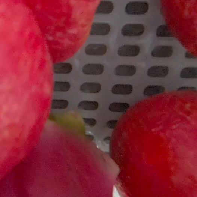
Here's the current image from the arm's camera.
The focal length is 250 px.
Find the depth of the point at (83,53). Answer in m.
0.130
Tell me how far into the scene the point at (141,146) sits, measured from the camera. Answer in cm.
11.6
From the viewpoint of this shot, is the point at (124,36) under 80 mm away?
no
